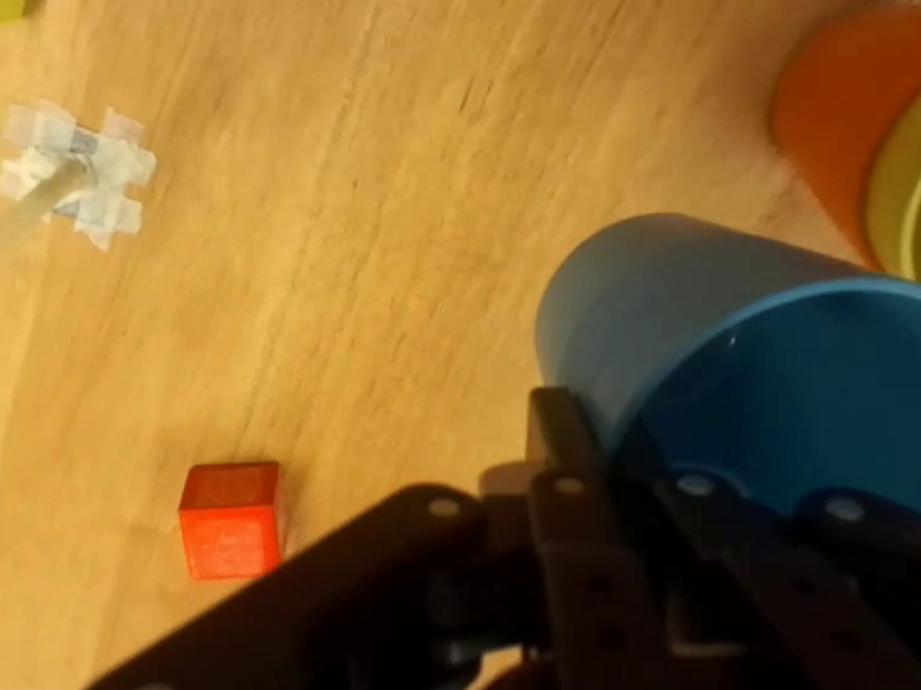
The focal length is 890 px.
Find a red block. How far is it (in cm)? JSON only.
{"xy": [229, 520], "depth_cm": 34.2}
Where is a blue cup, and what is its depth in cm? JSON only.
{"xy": [802, 374], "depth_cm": 19.8}
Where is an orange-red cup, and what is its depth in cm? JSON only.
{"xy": [866, 63], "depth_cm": 24.2}
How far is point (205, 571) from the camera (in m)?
0.354
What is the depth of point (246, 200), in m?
0.308
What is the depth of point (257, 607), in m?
0.099
